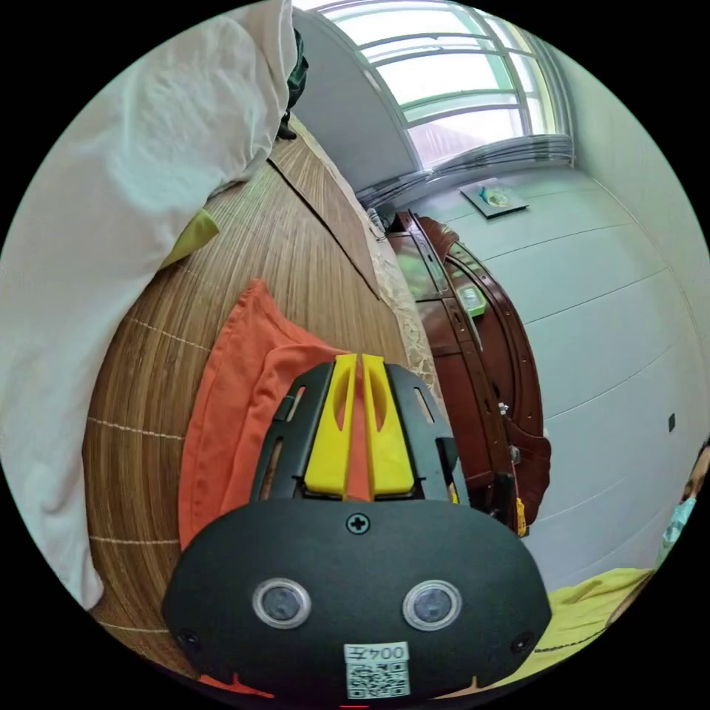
The spot at pixel (240, 245) sits 7.7 inches from the camera.
Comparing the spot at pixel (403, 260) and the spot at pixel (211, 277), the smaller distance from the camera belongs to the spot at pixel (211, 277).
Given the spot at pixel (400, 298) and the spot at pixel (410, 254), the farther one from the lens is the spot at pixel (410, 254).
The z-distance from the camera to the spot at pixel (436, 373) is 36.3 inches.
Looking through the camera, the spot at pixel (471, 206) is about 56.0 inches away.
